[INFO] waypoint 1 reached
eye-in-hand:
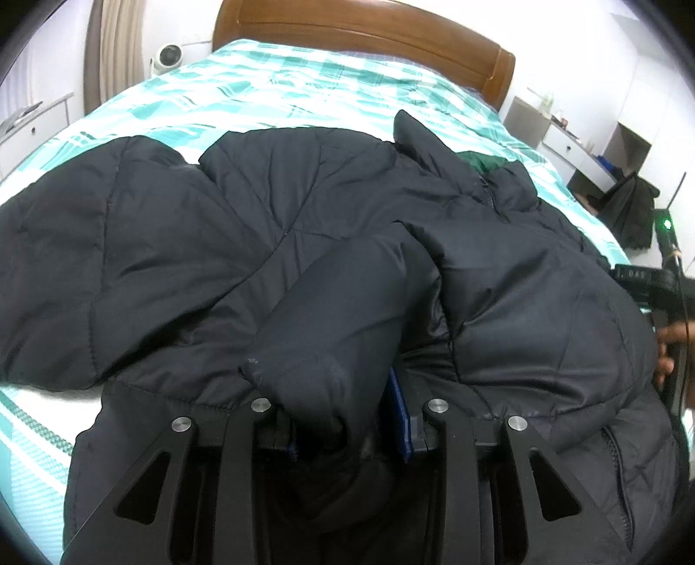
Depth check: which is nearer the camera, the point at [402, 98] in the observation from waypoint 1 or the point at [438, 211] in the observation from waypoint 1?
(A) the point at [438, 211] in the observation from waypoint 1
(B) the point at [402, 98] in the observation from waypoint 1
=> A
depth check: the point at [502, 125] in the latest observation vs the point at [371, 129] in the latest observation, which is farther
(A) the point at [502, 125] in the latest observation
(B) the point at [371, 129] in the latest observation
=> A
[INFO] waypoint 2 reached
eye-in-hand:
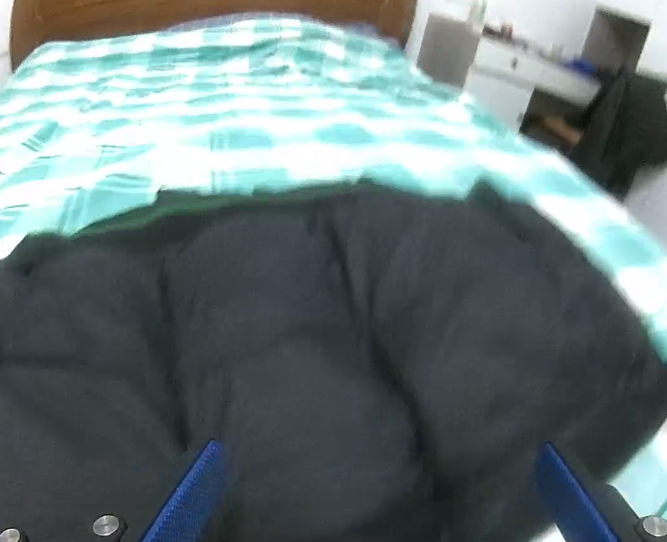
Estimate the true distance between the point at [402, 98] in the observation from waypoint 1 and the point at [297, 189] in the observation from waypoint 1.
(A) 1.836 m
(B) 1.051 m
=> B
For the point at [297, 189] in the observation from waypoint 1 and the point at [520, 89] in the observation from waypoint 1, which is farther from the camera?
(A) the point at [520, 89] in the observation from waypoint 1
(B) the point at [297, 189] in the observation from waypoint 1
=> A
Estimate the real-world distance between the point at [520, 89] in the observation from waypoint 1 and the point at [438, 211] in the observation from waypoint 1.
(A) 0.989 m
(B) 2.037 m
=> B
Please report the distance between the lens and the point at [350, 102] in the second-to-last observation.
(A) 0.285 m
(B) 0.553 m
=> B
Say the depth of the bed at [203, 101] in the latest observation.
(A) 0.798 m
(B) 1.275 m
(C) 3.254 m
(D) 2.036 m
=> A
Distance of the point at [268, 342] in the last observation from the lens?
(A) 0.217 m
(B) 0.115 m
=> A
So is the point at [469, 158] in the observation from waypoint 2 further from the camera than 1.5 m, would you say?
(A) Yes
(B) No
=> B
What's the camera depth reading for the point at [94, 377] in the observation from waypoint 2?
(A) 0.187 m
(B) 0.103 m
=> A
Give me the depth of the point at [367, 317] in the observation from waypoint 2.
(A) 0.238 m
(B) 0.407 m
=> A
